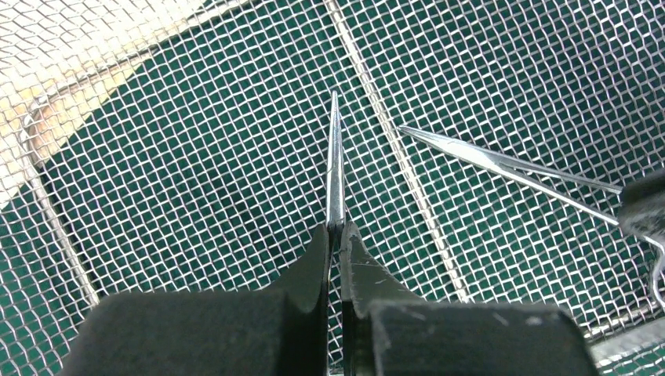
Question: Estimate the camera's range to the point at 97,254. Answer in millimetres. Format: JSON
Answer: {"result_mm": 153}

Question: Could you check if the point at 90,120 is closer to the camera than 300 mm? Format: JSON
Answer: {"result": true}

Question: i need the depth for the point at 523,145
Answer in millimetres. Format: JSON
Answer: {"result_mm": 156}

